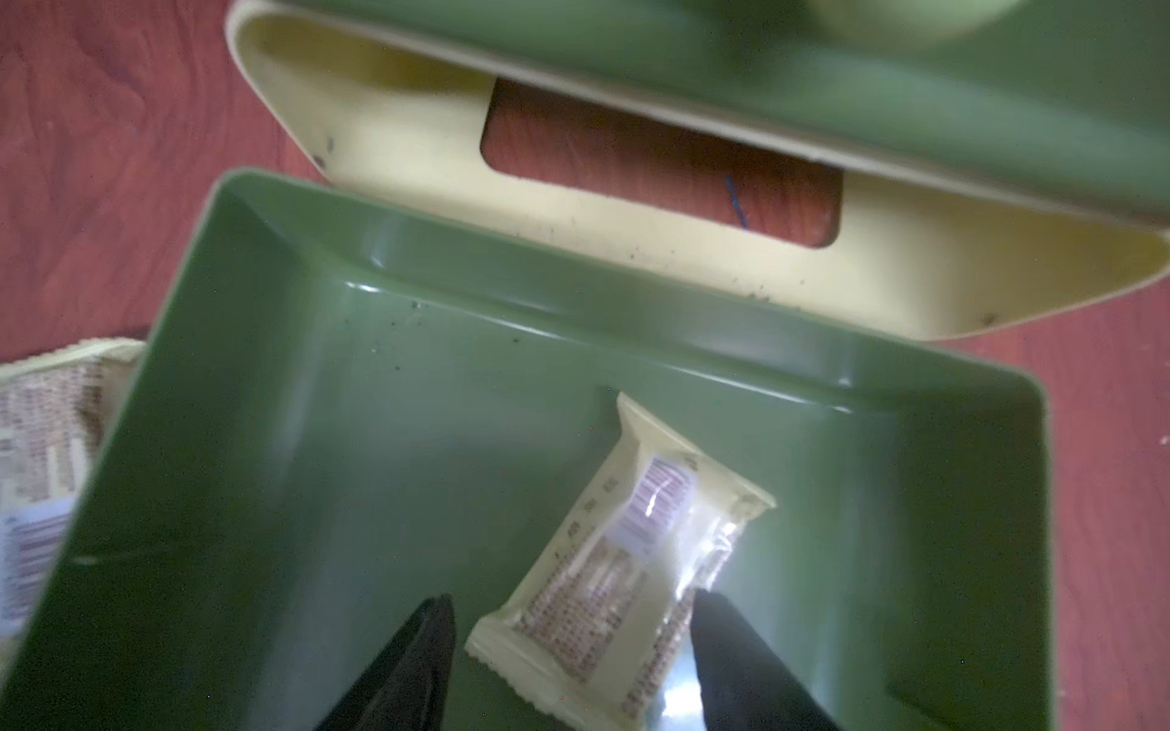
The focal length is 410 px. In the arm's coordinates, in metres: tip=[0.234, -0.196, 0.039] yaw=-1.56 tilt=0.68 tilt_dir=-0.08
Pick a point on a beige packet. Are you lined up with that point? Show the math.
Beige packet: pixel (582, 638)
Spot straight below the gripper: (572, 573)
Offset right in the image ≈ 0.004 m
Offset up in the image ≈ -0.017 m
Image right, in the arm's axes = (cos(yaw), sin(yaw)) = (cos(-1.56), sin(-1.56)) = (0.011, -1.000)
Image up, in the arm's axes = (-sin(yaw), cos(yaw)) = (1.000, 0.011)
Move = offset right · image right + offset up · image up = 0.004 · (0.011, -1.000) + (-0.017) · (1.000, 0.011) = (-0.017, -0.004) m
Target = tip + move = (0.234, -0.196) + (-0.017, -0.004) = (0.217, -0.200) m
Length of the move = √((-0.017)² + (-0.004)²) = 0.017 m
Lined up (within 0.02 m)? 0.017 < 0.02, so yes
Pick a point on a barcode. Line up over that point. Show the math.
Barcode: pixel (664, 488)
Spot straight below the gripper: (572, 573)
Offset right in the image ≈ 0.027 m
Offset up in the image ≈ 0.022 m
Image right, in the arm's axes = (cos(yaw), sin(yaw)) = (cos(-1.56), sin(-1.56)) = (0.011, -1.000)
Image up, in the arm's axes = (-sin(yaw), cos(yaw)) = (1.000, 0.011)
Move = offset right · image right + offset up · image up = 0.027 · (0.011, -1.000) + 0.022 · (1.000, 0.011) = (0.022, -0.027) m
Target = tip + move = (0.234, -0.196) + (0.022, -0.027) = (0.256, -0.223) m
Length of the move = √(0.022² + (-0.027)²) = 0.035 m
Lined up before moving (within 0.02 m)? 0.035 ≥ 0.02, so no
